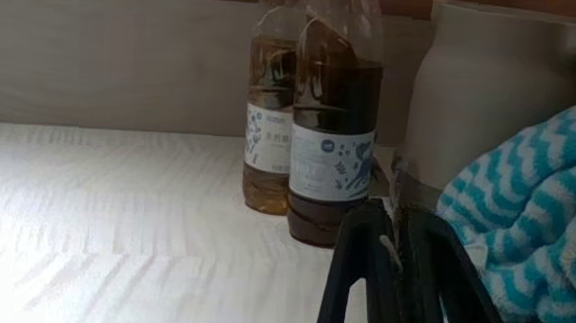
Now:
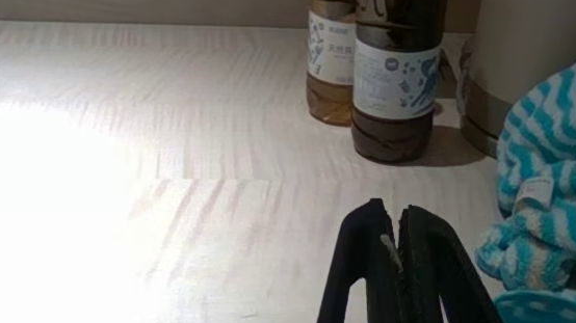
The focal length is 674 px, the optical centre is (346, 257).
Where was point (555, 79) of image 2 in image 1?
[483, 158]
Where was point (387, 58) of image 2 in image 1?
[323, 140]
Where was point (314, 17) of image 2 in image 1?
[252, 108]
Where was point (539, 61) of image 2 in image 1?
[466, 150]
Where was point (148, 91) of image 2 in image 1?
[81, 181]
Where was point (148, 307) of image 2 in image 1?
out of view
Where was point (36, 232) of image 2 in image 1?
out of view
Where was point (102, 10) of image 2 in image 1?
[40, 113]
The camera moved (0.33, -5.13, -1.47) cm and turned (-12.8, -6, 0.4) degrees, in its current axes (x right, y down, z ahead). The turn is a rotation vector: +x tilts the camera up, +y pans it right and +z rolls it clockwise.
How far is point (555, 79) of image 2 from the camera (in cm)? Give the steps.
In image 1: (483, 158)
Lens distortion: small
Without the rotation = (483, 158) rotated by (12.8, 6, -0.4) degrees = (568, -11)
Parallax in y = -11 - 79 = -90 px
Pixels from centre = -11 - 257 = -268 px
Depth = (focal length * move down - pixels from centre * move ahead) / parallax = (674 * (-5.13) - (-268) * (-1.47)) / (-90) = (-3457.62 - 393.96) / (-90) = -3851.58 / (-90) = 42.8 cm
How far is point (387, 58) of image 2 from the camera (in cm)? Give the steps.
In image 1: (323, 140)
Lens distortion: small
Without the rotation = (323, 140) rotated by (12.8, 6, -0.4) degrees = (393, -25)
Parallax in y = -25 - 58 = -83 px
Pixels from centre = -25 - 257 = -282 px
Depth = (focal length * move down - pixels from centre * move ahead) / parallax = (674 * (-5.13) - (-282) * (-1.47)) / (-83) = (-3457.62 - 414.54) / (-83) = -3872.16 / (-83) = 46.7 cm
